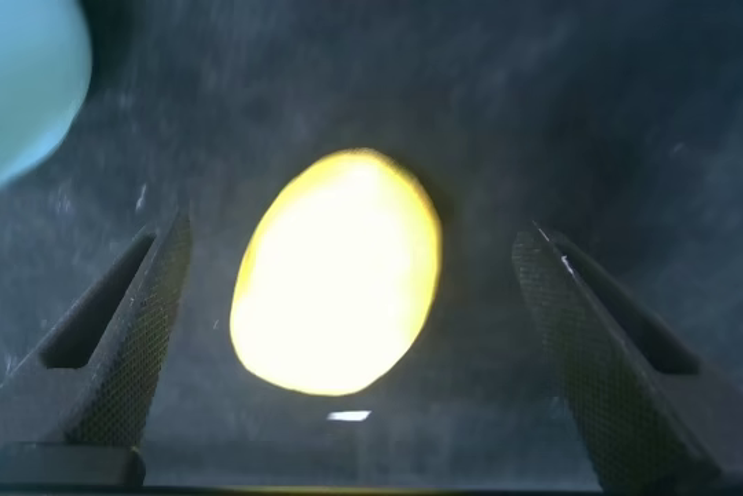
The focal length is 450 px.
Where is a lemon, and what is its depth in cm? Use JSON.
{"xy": [336, 281], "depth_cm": 12.5}
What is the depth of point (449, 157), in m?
0.15
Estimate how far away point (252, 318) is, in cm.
13.3
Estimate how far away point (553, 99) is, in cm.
13.7
